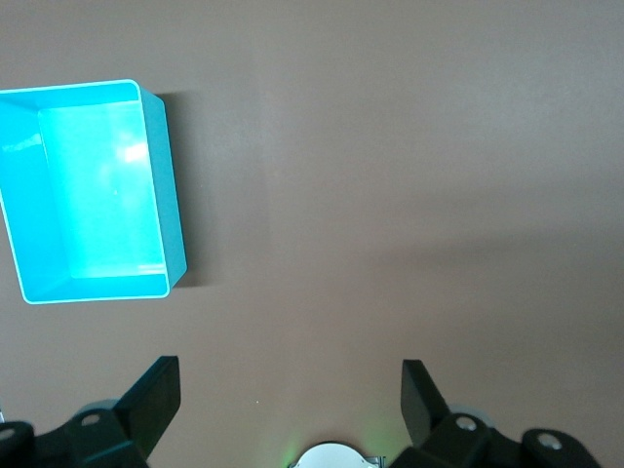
[INFO] the surface at x=571, y=160 z-depth: 61 cm
[INFO] the surface at x=95, y=173 distance to camera: 65 cm
[INFO] estimated depth of the surface at x=426, y=390: 12 cm
[INFO] nearer to lens (the surface at x=354, y=333 / the surface at x=60, y=441): the surface at x=60, y=441
